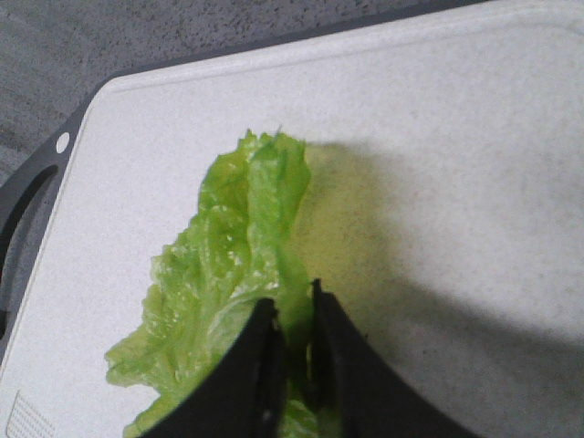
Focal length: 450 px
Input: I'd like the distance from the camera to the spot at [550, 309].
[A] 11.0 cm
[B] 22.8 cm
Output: [A]
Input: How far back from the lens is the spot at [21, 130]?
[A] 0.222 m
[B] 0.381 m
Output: [B]
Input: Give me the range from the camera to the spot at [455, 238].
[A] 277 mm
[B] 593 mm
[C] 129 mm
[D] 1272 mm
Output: [C]
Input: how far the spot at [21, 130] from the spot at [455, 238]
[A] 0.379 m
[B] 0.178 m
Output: [A]
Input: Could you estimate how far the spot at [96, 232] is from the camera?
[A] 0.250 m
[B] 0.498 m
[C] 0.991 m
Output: [A]
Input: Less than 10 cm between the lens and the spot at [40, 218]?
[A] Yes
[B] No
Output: [B]
